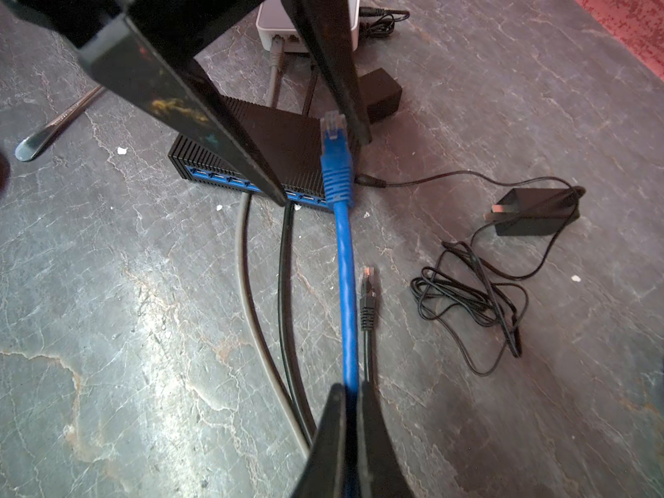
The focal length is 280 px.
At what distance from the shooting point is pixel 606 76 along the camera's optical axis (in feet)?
1.041

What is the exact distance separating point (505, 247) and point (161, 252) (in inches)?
10.97

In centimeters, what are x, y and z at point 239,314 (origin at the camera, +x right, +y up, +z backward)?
(-6.6, -4.4, -20.6)

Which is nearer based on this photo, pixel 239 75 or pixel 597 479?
pixel 597 479

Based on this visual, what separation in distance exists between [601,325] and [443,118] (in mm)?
219

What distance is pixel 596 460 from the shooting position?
18.1 cm

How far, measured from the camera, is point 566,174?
0.263 m

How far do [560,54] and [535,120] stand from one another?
124 mm

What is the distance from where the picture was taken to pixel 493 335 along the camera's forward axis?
0.680 ft

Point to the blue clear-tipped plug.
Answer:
(336, 169)

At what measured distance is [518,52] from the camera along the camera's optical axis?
1.065 feet

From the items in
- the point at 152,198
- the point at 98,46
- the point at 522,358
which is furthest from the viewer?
the point at 152,198

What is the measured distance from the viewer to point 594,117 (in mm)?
292

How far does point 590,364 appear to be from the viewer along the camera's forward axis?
0.663 ft

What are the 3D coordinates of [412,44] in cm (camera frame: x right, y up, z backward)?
(9.5, 22.5, -31.9)

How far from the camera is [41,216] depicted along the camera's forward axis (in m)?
0.226

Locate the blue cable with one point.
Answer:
(346,281)

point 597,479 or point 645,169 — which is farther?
point 645,169

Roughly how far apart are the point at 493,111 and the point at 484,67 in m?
0.065

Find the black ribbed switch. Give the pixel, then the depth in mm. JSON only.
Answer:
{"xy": [284, 135], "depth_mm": 225}
